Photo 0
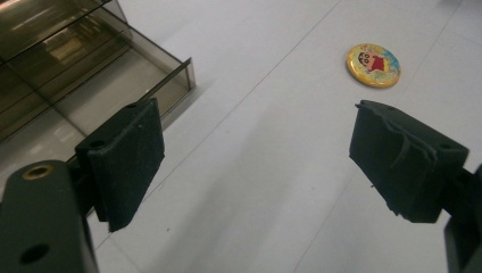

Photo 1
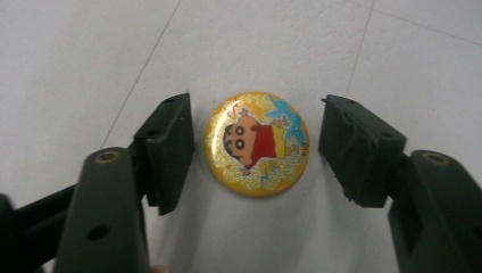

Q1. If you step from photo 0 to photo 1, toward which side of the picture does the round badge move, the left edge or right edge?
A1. left edge

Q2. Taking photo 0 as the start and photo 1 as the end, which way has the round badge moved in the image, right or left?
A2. left

